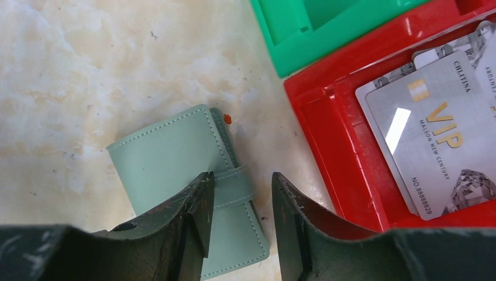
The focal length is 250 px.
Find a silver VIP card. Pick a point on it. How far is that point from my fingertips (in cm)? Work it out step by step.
Where the fingertips would meet: at (241, 177), depth ≈ 14.9 cm
Silver VIP card: at (433, 117), depth ≈ 14.2 cm
Forward = object depth − fingertip depth = 14.2 − 14.9 = -0.7 cm
Right of the fingertips ≈ 10.9 cm
Down from the fingertips ≈ -3.5 cm
Total distance = √(forward² + right² + down²) = √((-0.7)² + 10.9² + (-3.5)²) = 11.5 cm
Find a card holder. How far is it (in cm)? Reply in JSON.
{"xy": [181, 147], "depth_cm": 15.9}
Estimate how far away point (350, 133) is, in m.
0.116
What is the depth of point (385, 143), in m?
0.150
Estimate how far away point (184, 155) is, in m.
0.159
